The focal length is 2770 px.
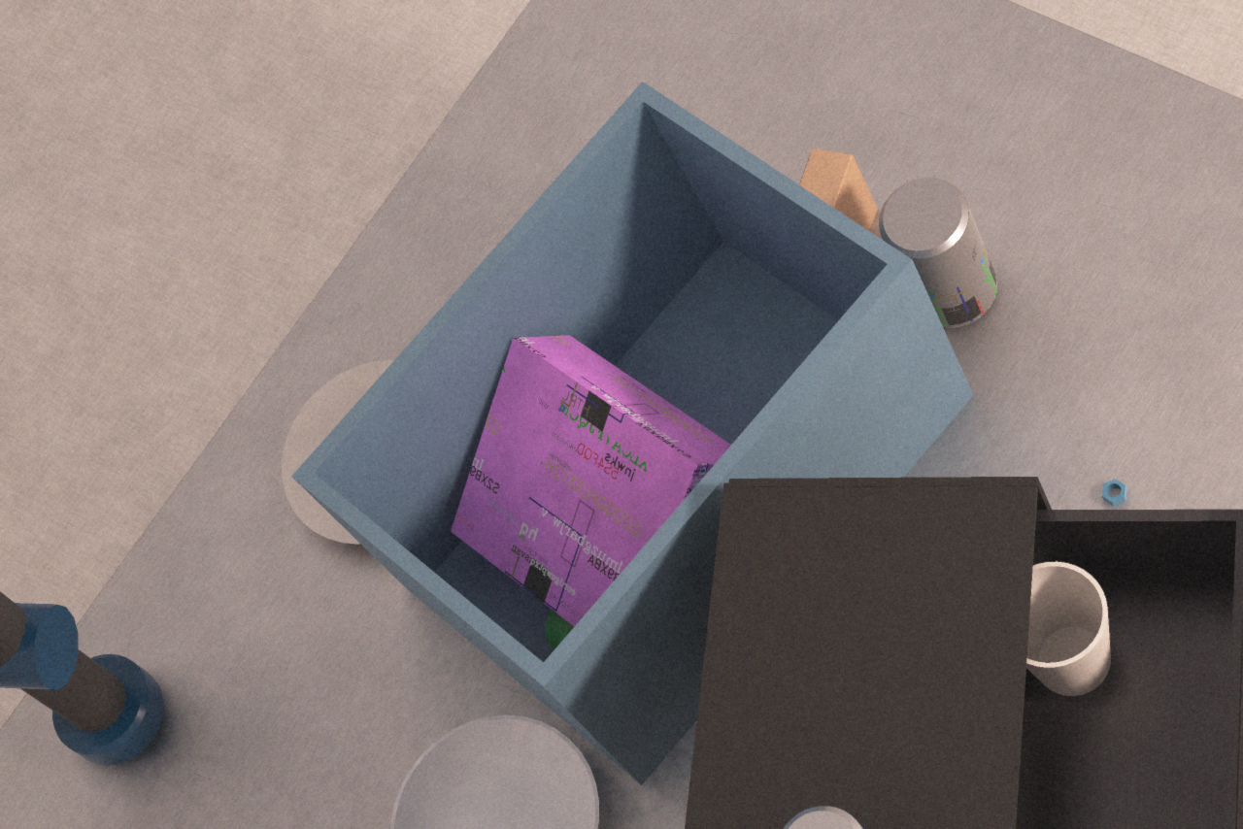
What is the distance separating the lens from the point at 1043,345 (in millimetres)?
2065

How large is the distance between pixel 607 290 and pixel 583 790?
1.238 feet

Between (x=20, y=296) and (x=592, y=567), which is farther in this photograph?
(x=20, y=296)

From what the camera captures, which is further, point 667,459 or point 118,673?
point 118,673

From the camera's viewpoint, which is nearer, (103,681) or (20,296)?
(103,681)

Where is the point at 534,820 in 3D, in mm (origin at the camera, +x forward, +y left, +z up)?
(2025, 63, -297)

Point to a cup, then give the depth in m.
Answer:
(1067, 629), 1.831 m

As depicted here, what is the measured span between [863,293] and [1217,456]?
1.006 ft

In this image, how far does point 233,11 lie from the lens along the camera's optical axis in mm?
3335

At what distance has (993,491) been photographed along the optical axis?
5.809ft

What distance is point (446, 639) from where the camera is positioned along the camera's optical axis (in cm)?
211.3

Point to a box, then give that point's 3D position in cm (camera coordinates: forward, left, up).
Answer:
(576, 472), at (199.9, 3.3, -4.2)

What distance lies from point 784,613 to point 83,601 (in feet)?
4.76

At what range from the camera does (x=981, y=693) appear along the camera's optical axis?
1717 millimetres

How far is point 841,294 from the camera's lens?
2.05 metres

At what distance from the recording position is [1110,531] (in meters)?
1.78

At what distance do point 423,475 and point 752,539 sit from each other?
33.8 centimetres

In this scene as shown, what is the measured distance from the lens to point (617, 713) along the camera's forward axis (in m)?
1.92

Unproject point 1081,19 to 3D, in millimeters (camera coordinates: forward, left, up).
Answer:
(2974, -493, 423)
